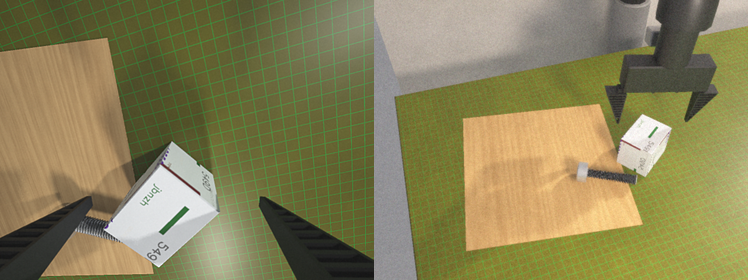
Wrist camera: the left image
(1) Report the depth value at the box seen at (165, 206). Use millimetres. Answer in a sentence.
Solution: The depth is 112 mm.
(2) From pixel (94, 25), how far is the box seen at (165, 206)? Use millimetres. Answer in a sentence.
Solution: That's roughly 150 mm.
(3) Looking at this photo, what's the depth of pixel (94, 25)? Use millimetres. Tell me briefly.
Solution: About 135 mm from the camera.
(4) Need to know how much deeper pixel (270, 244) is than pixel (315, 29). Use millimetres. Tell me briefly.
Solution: Estimated 54 mm.
